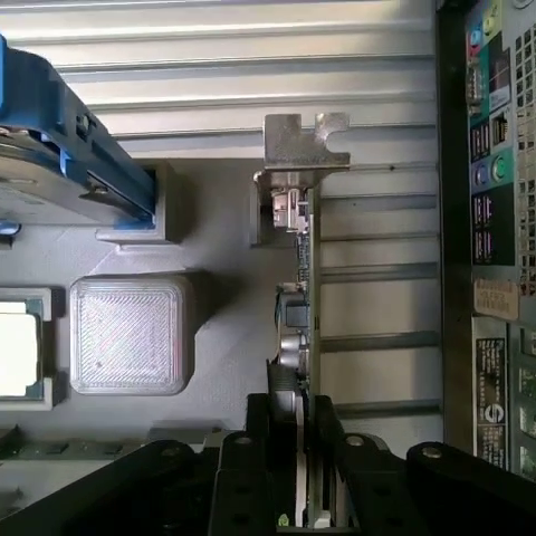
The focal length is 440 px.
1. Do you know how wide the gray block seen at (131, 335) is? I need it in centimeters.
2.9cm.
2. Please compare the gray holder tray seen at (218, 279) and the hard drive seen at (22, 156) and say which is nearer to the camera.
The hard drive.
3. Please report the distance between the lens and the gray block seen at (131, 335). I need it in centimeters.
10.2cm.
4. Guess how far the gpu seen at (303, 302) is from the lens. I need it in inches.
5.7in.
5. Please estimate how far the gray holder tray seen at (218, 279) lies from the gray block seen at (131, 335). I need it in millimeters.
140mm.
